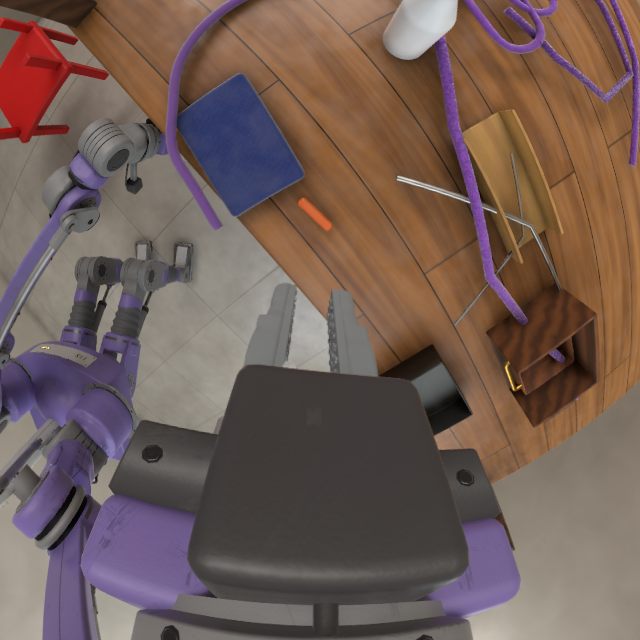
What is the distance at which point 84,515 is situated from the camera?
0.673 ft

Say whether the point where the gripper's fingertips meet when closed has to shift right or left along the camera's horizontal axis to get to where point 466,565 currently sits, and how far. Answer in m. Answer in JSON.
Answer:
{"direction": "right", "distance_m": 0.020}

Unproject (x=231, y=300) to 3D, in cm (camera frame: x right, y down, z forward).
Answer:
(-39.3, -8.7, 132.7)

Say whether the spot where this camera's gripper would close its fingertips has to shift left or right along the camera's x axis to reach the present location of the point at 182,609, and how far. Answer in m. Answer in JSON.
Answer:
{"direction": "left", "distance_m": 0.016}

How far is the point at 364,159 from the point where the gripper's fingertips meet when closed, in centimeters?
31.6

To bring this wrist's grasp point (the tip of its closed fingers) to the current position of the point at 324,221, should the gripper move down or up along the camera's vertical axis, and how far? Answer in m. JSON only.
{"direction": "up", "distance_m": 0.129}

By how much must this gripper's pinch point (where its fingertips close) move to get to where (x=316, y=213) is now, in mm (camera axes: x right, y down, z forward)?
(-1, -139, 248)

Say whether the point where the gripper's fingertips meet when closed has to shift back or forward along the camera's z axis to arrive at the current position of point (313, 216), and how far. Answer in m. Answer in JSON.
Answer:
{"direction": "forward", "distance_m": 0.251}

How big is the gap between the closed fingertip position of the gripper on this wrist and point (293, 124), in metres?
0.326

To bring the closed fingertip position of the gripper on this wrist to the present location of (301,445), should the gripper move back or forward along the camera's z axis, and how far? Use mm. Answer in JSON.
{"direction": "back", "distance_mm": 131}

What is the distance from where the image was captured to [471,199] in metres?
0.376

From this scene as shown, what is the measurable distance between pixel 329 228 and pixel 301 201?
0.184 feet

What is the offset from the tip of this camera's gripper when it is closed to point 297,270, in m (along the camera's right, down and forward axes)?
(-0.031, -0.066, 0.305)

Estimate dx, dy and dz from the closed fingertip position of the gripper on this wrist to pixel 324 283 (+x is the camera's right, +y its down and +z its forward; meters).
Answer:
(0.011, -0.047, 0.317)

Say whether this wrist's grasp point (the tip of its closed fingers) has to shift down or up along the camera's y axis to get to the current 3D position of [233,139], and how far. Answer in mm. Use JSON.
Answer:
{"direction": "up", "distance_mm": 230}

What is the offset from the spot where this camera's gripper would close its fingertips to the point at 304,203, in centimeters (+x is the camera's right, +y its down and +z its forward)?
(-1.7, -15.2, 24.1)

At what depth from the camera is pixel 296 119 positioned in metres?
0.361

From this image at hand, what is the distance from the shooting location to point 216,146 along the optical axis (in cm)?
35.4
